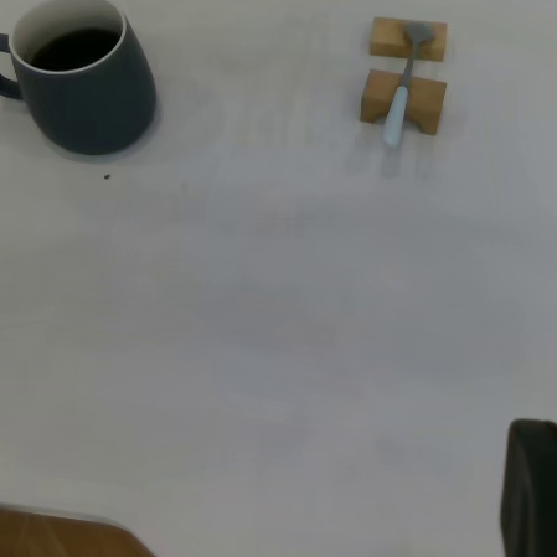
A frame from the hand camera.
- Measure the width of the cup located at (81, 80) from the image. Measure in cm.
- 9.3 centimeters.
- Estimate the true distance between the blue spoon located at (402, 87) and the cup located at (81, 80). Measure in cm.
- 22.7 centimeters.
